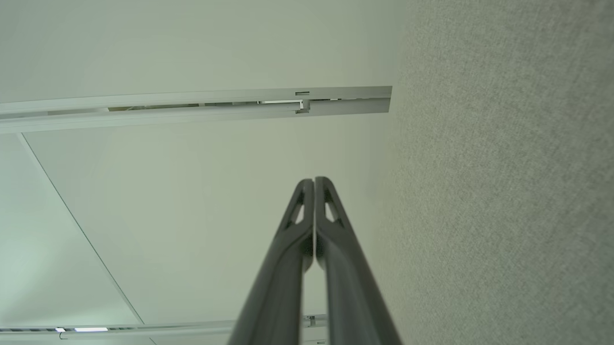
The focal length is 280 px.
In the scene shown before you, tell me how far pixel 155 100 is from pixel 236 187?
1.083ft

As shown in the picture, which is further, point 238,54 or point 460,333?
point 238,54

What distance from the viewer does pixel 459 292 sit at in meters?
0.233

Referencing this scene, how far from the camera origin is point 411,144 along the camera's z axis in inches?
12.45

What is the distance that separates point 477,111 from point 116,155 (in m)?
0.885

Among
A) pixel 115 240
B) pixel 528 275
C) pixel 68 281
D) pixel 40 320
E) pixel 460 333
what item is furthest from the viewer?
pixel 40 320

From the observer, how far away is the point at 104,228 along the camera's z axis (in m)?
0.949

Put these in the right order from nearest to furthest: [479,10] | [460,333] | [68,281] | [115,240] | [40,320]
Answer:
[479,10]
[460,333]
[115,240]
[68,281]
[40,320]

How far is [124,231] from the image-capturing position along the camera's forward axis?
37.92 inches

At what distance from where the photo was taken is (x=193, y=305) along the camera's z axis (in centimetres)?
124.6

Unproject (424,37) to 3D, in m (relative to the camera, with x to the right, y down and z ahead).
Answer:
(0.118, -0.135, 0.279)

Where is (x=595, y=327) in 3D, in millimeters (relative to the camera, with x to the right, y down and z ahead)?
(134, 72, 128)

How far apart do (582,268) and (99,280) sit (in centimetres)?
140.7

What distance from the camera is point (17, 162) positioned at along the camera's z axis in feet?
2.573

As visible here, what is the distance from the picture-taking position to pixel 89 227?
3.103ft

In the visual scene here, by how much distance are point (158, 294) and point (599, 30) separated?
56.01 inches

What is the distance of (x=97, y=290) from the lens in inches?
44.93

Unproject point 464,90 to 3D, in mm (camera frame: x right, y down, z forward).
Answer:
(120, -62, 212)

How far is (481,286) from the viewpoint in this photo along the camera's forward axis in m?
0.206

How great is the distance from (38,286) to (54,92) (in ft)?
2.999

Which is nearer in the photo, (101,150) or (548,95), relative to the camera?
(548,95)

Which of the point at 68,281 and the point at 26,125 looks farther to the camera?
the point at 68,281

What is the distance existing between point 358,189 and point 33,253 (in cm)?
119.2
